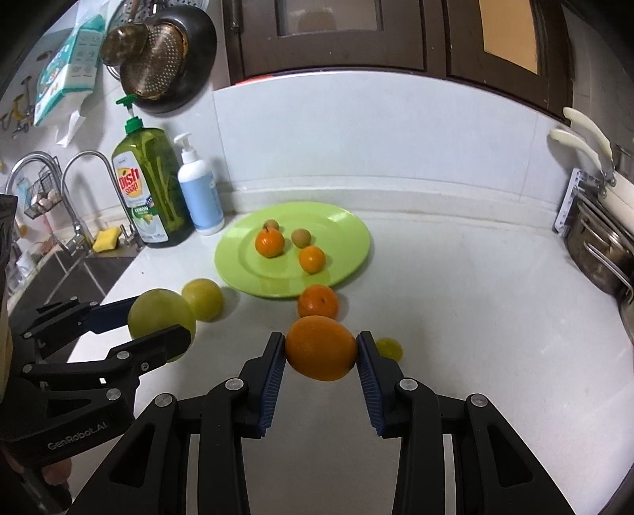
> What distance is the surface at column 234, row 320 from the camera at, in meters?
Roughly 0.264 meters.
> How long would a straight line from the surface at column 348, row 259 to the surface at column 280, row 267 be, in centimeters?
Close to 8.9 centimeters.
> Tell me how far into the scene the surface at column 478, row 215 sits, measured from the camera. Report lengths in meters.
Approximately 0.392 meters.
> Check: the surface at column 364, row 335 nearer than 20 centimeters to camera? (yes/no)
yes
